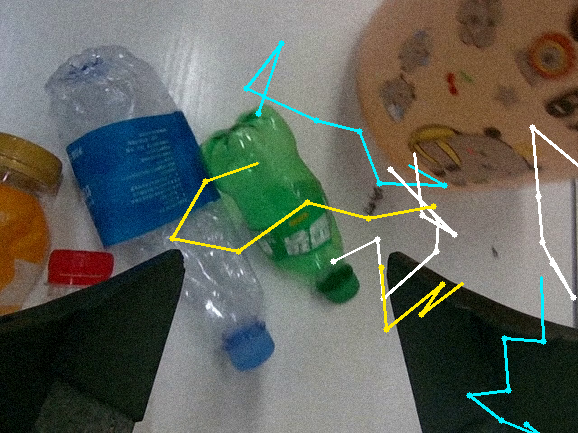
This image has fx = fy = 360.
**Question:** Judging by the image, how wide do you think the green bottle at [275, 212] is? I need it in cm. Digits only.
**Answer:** 5.6

